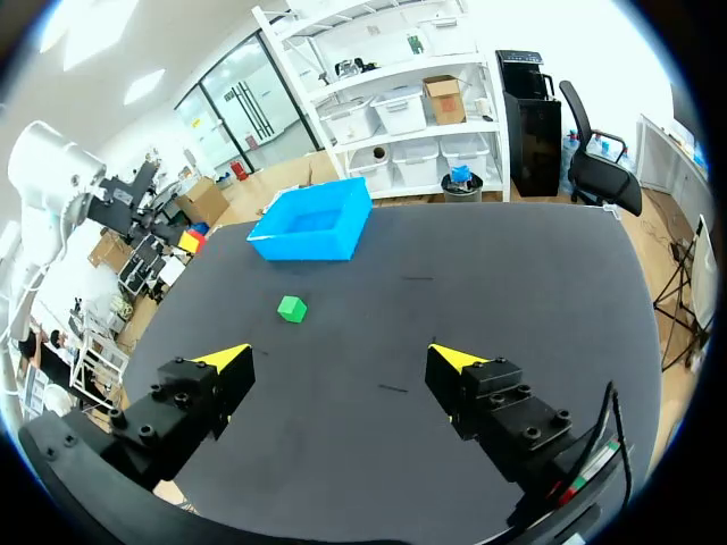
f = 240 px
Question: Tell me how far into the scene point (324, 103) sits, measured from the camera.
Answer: Looking through the camera, point (324, 103) is about 157.9cm away.

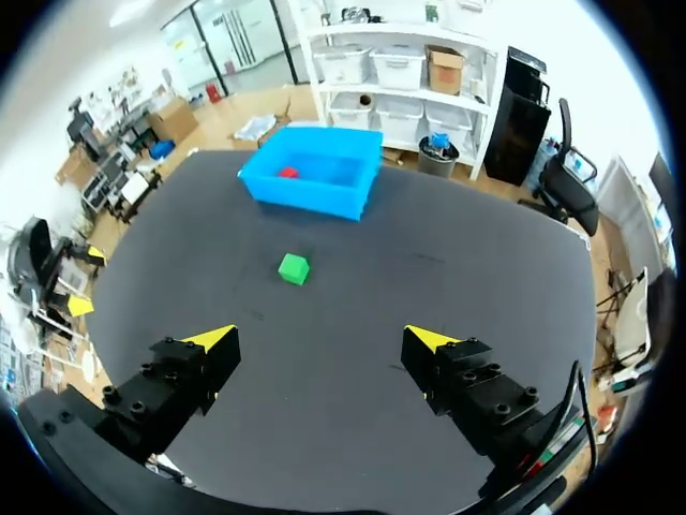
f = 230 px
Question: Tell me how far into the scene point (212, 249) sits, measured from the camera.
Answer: Looking through the camera, point (212, 249) is about 37.8cm away.

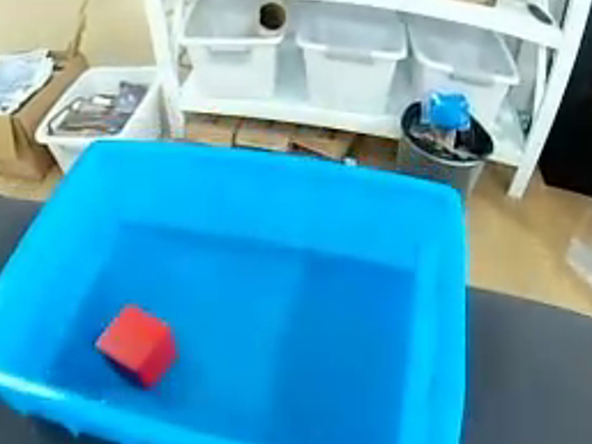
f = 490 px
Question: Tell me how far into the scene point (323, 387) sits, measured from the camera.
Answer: Looking through the camera, point (323, 387) is about 25.2cm away.

